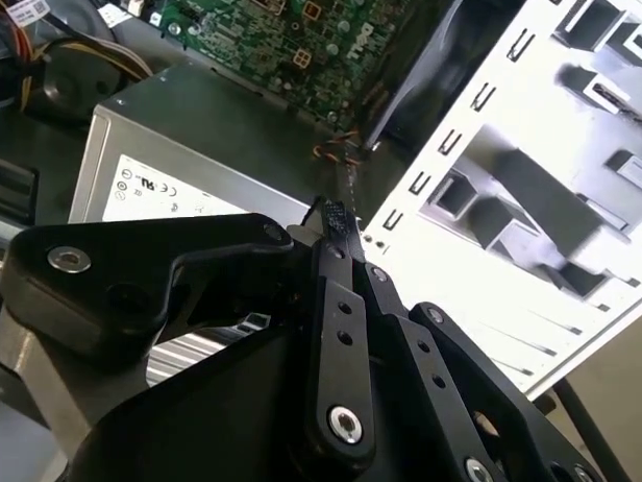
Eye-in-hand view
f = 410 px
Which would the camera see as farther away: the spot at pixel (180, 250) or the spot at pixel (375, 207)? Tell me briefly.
Farther: the spot at pixel (375, 207)
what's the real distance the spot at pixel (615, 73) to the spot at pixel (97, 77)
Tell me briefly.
16.0 in or so.
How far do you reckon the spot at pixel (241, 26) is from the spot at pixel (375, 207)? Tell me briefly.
The distance is about 7.3 in.
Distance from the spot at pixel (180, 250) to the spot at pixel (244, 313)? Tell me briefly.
Just about 1.1 in.
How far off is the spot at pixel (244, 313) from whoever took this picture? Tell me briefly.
Estimated at 4.2 in.
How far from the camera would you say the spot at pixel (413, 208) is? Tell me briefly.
7.8 in, roughly.
